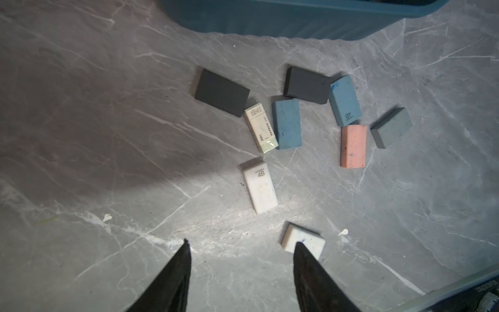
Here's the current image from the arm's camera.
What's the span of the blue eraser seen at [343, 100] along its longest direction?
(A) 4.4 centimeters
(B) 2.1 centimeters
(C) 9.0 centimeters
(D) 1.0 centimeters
A
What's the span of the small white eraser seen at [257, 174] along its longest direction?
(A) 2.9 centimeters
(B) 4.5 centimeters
B
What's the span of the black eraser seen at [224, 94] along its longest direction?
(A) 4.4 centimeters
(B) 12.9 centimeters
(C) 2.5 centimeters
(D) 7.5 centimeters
A
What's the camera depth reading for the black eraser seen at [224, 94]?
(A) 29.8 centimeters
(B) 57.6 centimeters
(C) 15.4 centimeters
C
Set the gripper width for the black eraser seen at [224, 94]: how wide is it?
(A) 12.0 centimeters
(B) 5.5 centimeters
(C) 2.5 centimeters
C
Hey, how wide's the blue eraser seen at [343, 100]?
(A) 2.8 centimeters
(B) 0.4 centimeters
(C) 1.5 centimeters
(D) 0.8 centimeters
A
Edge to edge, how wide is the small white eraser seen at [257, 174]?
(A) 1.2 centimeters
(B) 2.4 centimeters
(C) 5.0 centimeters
B
